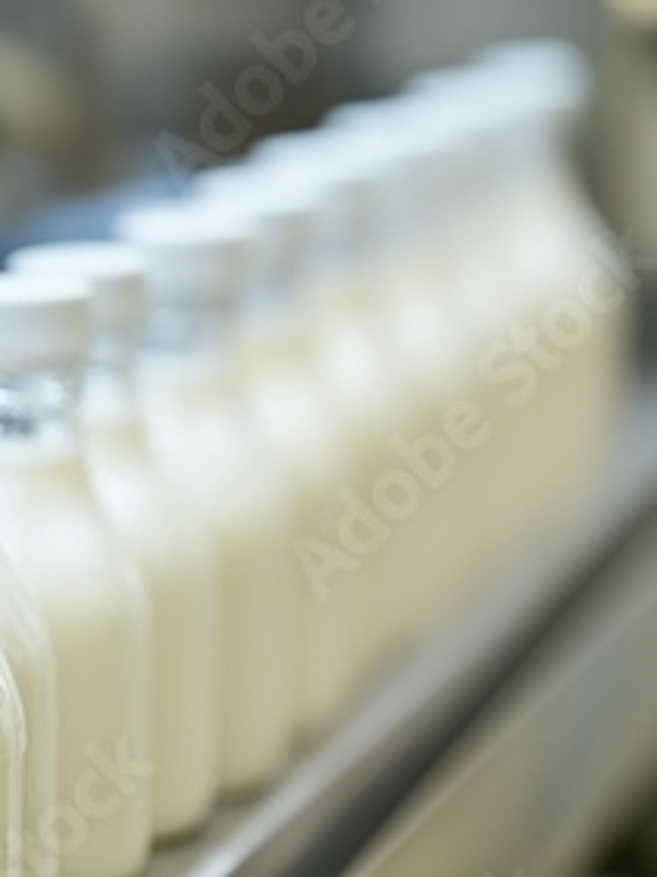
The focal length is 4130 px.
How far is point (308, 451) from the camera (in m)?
1.422
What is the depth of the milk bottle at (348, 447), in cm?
151.4
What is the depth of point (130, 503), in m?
1.265
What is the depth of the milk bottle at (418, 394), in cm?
169.0
